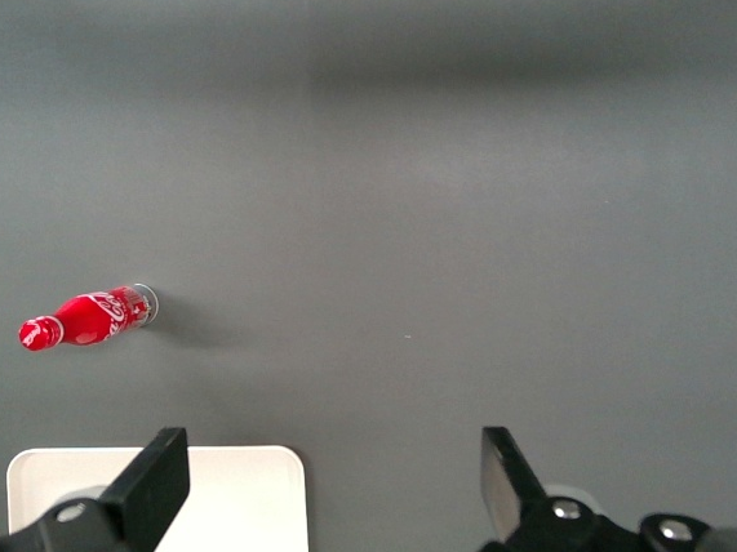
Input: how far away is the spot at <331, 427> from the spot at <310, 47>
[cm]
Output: 46.2
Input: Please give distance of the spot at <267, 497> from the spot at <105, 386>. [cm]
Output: 24.7
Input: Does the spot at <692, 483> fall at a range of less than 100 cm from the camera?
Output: Yes.
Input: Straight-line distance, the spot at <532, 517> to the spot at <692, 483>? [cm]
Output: 66.9
